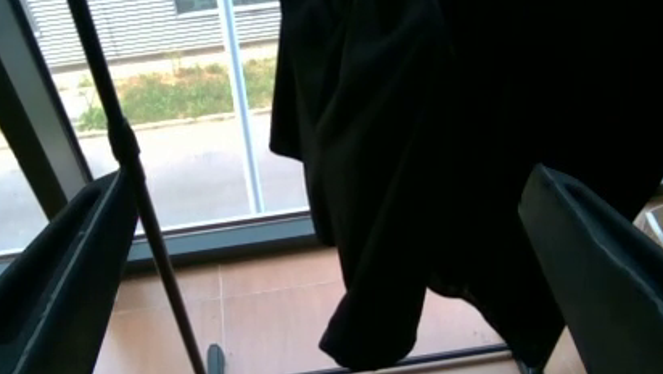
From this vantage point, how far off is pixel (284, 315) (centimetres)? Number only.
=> 151.8
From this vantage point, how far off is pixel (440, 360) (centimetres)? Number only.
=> 129.2
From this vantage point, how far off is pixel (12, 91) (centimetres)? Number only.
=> 75.6
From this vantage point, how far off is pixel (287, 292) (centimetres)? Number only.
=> 158.2
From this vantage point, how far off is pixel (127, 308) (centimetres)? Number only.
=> 158.6
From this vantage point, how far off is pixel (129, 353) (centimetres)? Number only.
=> 147.3
